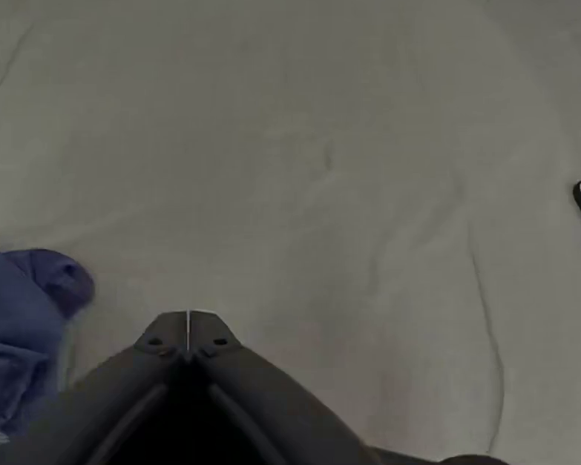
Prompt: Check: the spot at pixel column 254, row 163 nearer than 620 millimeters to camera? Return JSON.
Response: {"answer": true}

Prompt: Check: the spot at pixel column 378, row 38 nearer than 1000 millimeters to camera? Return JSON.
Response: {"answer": true}

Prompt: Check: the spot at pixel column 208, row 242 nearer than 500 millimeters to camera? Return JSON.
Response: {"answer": true}

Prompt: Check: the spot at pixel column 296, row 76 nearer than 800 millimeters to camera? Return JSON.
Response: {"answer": true}

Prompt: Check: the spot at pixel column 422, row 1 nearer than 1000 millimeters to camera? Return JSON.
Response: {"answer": true}

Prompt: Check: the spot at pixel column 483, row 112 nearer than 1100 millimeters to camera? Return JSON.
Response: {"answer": true}

